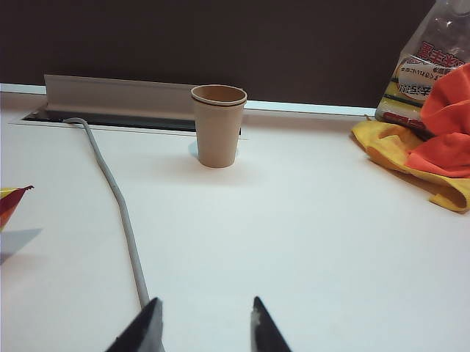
Would the tool's pointing direction hit within 4.6 cm of the cup located at (219, 103)?
(A) Yes (B) No
Answer: B
Along the gripper's pointing direction, how far is the fingertip plane from the cup located at (219, 103)?
(A) 33.3 cm (B) 111.6 cm (C) 61.0 cm
Answer: A
